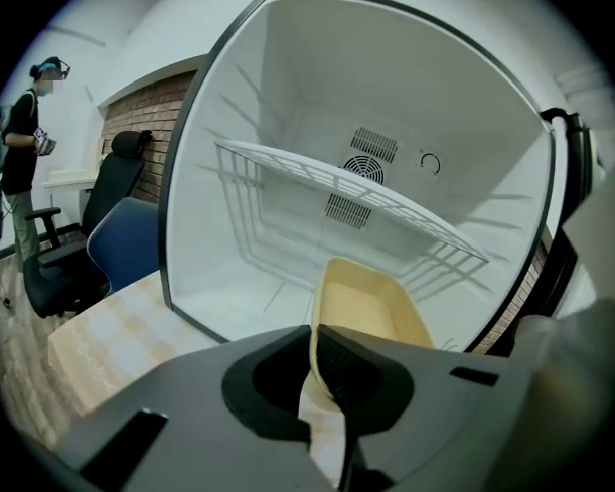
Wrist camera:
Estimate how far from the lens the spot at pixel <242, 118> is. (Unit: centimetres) 15.8 cm.
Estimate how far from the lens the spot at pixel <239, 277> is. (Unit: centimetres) 28.6 cm.
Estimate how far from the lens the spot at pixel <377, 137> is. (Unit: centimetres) 25.6 cm.
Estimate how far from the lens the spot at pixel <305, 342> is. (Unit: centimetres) 9.4 cm.
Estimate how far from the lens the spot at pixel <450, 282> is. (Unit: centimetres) 17.7 cm.
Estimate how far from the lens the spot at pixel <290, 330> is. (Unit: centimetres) 9.5 cm.
